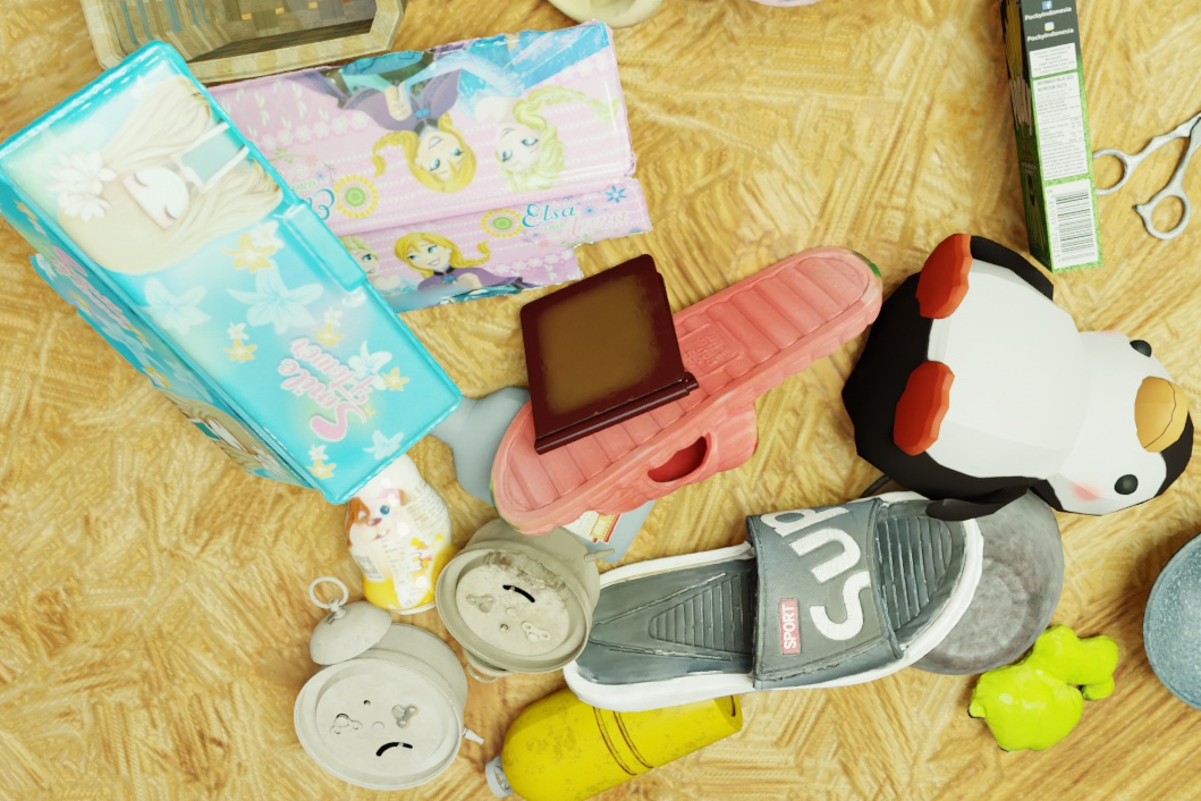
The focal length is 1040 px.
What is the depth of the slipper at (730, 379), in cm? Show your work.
Opposite edges: (498, 513), (881, 280)
Physical span across the line of sight ~ 25.2 cm
Apparent span = sqrt((881 - 498)**2 + (513 - 280)**2) = 448 px
Depth = focal length * physical span / apparent span = 1040 * 25.2 / 448 = 58.5 cm
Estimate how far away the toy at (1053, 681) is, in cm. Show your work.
Opposite edges: (998, 745), (1111, 638)
Physical span across the line of sight ~ 10.0 cm
Apparent span = sqrt((1111 - 998)**2 + (745 - 638)**2) = 156 px
Depth = focal length * physical span / apparent span = 1040 * 10.0 / 156 = 66.7 cm
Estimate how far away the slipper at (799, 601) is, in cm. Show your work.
Opposite edges: (588, 635), (982, 569)
Physical span across the line of sight ~ 23.1 cm
Apparent span = sqrt((982 - 588)**2 + (635 - 569)**2) = 399 px
Depth = focal length * physical span / apparent span = 1040 * 23.1 / 399 = 60.2 cm
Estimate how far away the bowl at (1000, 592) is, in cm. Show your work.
Opposite edges: (1032, 493), (951, 675)
Physical span across the line of sight ~ 12.2 cm
Apparent span = sqrt((1032 - 951)**2 + (675 - 493)**2) = 199 px
Depth = focal length * physical span / apparent span = 1040 * 12.2 / 199 = 63.8 cm
